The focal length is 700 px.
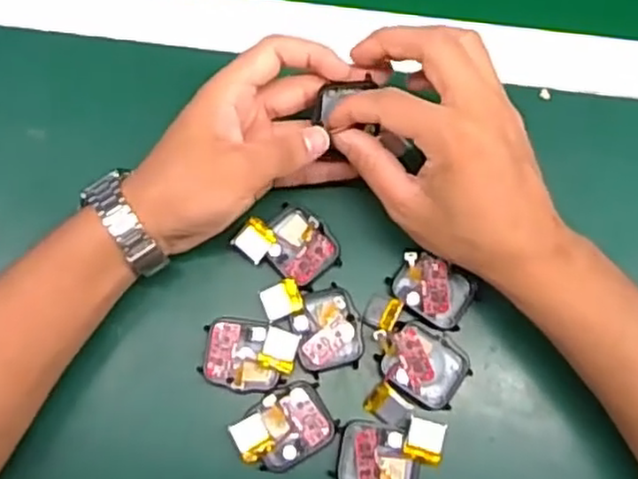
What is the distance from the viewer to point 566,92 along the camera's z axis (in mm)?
440

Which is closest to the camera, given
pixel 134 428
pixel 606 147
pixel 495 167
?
pixel 495 167

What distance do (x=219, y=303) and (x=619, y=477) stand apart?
24.0cm

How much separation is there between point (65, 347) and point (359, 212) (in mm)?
184

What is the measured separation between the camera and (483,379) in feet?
1.313

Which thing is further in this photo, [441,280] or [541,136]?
[541,136]

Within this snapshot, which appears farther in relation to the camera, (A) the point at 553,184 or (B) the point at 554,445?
(A) the point at 553,184

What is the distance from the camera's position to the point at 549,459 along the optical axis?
1.302 ft

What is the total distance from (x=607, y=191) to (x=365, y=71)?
0.582 feet

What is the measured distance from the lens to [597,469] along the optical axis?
396 mm

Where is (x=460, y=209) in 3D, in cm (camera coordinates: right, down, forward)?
(6.8, -1.5, 34.2)

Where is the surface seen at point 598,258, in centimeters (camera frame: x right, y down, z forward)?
(14.0, 0.9, 35.7)

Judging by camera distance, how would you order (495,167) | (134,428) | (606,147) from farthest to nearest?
(606,147), (134,428), (495,167)

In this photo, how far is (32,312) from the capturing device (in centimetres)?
34.7

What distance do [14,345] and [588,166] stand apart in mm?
346

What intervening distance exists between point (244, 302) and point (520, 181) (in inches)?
6.53

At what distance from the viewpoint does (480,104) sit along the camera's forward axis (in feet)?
1.126

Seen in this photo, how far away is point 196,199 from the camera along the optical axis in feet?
1.132

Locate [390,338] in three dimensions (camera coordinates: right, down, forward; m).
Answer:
(0.039, 0.054, 0.391)

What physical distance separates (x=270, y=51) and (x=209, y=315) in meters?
0.152

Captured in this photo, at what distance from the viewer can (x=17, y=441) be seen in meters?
0.367

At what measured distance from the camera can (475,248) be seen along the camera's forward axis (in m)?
0.348

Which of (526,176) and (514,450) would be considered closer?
(526,176)
